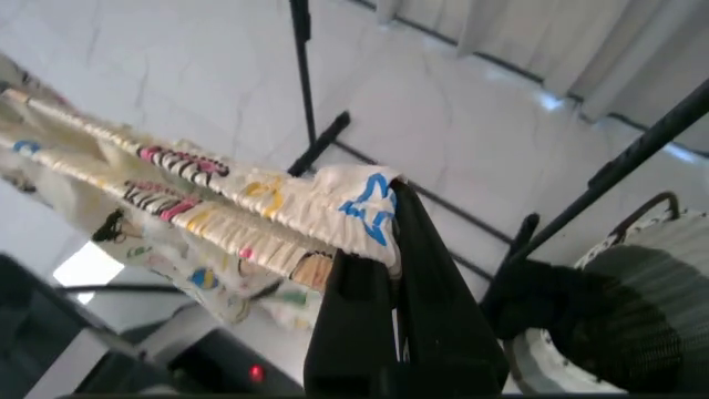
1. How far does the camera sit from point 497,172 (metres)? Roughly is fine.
1.2
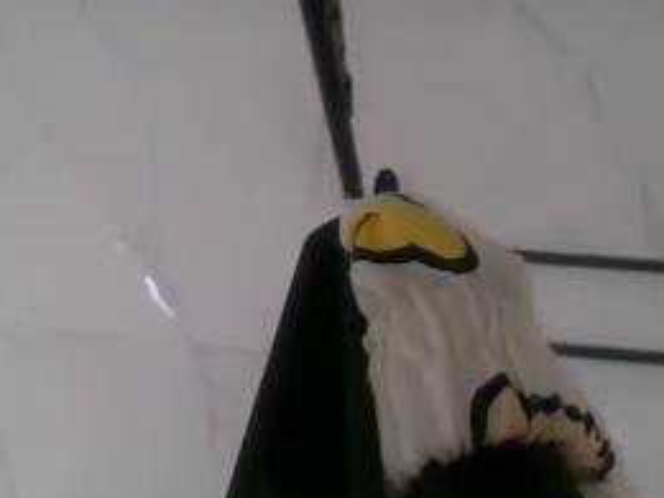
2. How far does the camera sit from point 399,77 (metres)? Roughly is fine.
1.4
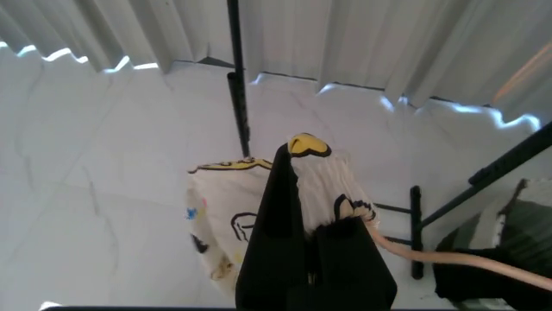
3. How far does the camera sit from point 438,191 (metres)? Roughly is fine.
1.3
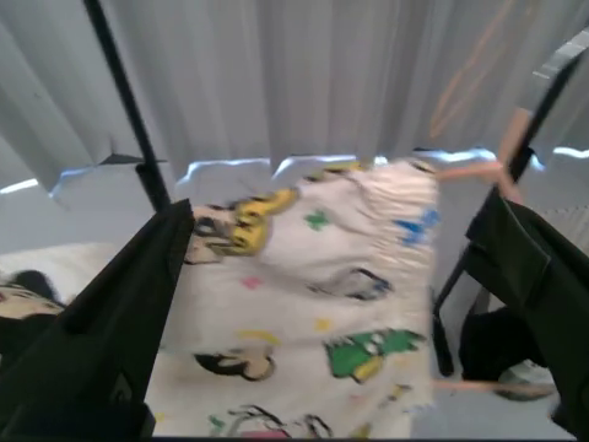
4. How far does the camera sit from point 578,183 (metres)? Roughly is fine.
1.7
